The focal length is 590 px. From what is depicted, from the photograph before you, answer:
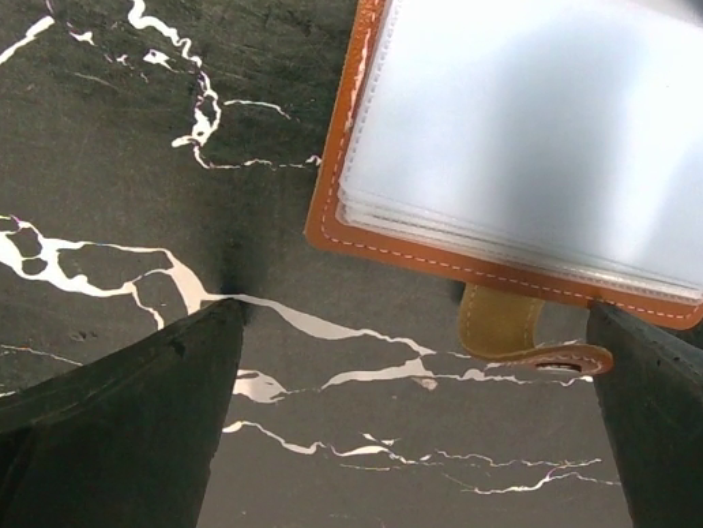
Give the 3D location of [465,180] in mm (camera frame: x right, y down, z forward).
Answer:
(24, -17, 121)

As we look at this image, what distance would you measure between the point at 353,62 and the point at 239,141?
0.105ft

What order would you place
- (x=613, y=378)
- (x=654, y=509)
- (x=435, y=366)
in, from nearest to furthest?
1. (x=654, y=509)
2. (x=613, y=378)
3. (x=435, y=366)

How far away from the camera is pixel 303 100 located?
12.4 centimetres

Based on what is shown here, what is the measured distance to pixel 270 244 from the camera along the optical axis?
0.471 ft

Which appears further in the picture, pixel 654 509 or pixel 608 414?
pixel 608 414

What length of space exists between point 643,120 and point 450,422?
10.4cm

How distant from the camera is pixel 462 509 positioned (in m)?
0.198

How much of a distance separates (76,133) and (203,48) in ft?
0.111

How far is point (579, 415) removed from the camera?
17.3 centimetres

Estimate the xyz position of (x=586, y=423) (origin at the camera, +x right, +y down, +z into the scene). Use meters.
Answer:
(0.072, 0.049, 0.175)

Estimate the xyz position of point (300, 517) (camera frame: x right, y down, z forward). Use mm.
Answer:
(-16, 84, 202)

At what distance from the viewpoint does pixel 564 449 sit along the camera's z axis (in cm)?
18.1

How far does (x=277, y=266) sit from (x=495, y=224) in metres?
0.054

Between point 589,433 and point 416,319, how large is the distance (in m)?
0.072

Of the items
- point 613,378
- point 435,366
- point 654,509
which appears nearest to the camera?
point 654,509

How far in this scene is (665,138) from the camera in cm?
11.1

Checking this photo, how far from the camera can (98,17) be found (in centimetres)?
11.7

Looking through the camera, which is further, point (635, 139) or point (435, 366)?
point (435, 366)

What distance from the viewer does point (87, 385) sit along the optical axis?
0.096m

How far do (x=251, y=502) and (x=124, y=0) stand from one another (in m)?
0.152

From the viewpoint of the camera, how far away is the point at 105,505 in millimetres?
93

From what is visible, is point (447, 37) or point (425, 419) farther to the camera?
point (425, 419)
